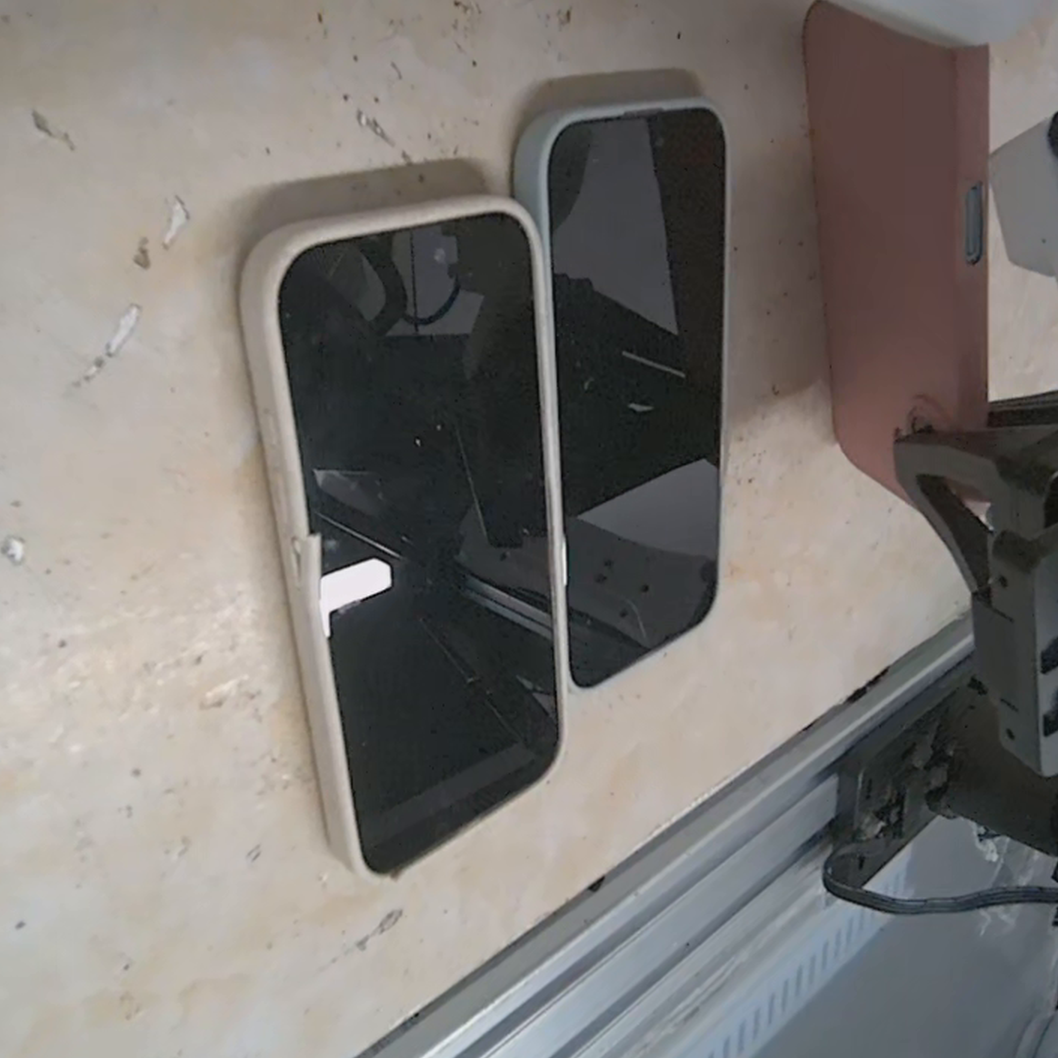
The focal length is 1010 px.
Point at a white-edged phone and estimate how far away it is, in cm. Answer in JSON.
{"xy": [398, 305], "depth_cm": 21.5}
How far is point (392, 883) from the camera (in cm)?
26.9
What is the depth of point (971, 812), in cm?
47.6
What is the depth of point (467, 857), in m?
0.29
